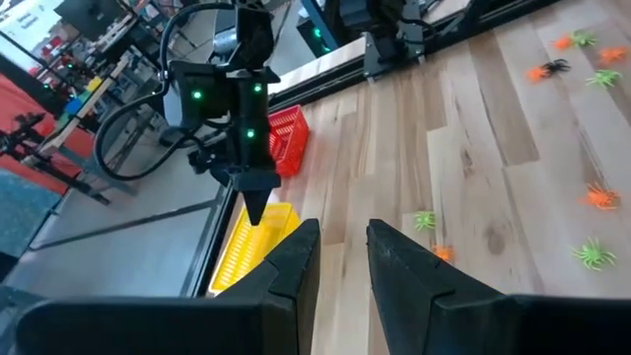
TCP line-up move for the light green spider at [593, 254]: Right 25.6 cm, then down 11.7 cm.
measured fingertip distance to the orange spider at [601, 197]: 36.1 cm.
